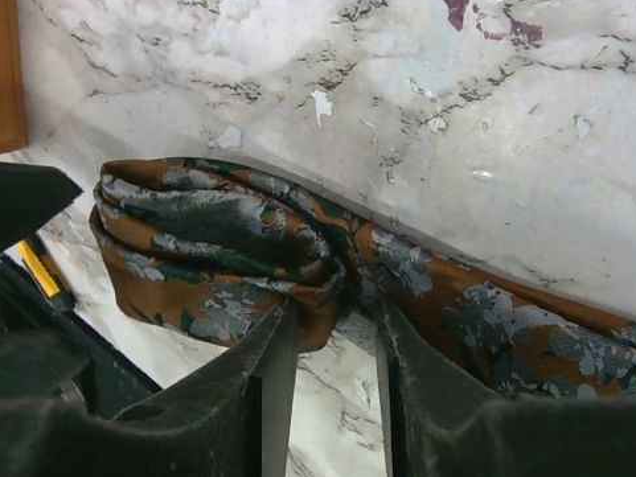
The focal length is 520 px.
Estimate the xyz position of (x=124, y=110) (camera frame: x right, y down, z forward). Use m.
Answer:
(-0.073, -0.049, 0.205)

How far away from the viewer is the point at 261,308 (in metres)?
0.146

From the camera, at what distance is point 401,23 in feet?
0.391

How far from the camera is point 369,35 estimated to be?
4.95 inches

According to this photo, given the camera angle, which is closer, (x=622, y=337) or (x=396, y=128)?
(x=622, y=337)

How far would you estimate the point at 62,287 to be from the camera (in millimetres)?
302

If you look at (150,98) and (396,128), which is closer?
(396,128)

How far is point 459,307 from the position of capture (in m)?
0.122

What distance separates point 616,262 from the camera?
10.6cm

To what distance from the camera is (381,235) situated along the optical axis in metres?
0.136

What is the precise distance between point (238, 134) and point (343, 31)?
5.3cm

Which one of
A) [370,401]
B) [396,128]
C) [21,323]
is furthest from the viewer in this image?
[21,323]

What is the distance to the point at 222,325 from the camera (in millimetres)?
155

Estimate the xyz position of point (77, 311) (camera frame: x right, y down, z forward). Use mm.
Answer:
(-139, 42, 311)

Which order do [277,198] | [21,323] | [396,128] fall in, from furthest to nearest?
[21,323], [277,198], [396,128]

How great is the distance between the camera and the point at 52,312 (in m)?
0.341

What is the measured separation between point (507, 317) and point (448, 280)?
1.6 cm

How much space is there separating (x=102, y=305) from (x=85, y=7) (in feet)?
0.500

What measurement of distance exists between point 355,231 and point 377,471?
0.098 meters

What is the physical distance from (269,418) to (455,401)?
0.036m

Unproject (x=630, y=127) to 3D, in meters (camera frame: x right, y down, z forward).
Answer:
(0.061, -0.022, 0.095)

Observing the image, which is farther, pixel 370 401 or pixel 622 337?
pixel 370 401

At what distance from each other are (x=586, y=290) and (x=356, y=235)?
0.191ft
